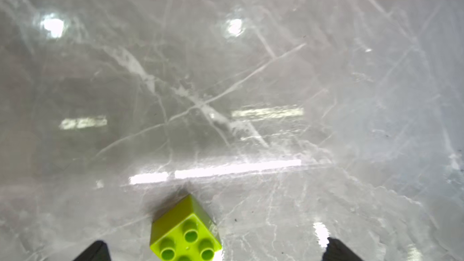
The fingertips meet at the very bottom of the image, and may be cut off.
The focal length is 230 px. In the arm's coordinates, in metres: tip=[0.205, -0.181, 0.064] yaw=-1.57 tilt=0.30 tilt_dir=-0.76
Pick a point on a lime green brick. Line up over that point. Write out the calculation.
Lime green brick: at (185, 240)
Where the gripper would land: (200, 186)
Error right in the picture ≈ -0.012 m
Error up in the picture ≈ -0.017 m
Picture right, in the arm's axes = (cos(yaw), sin(yaw)) = (cos(-1.57), sin(-1.57)) = (0.001, -1.000)
Picture up, in the arm's axes = (-sin(yaw), cos(yaw)) = (1.000, 0.001)
Move = error right × picture right + error up × picture up = -0.012 × (0.001, -1.000) + (-0.017) × (1.000, 0.001) = (-0.017, 0.012) m
Goal = tip + move = (0.205, -0.181) + (-0.017, 0.012) = (0.188, -0.169) m
Distance to move = √((-0.017)² + 0.012²) = 0.021 m
Lined up already (within 0.02 m)? 0.021 ≥ 0.02, so no
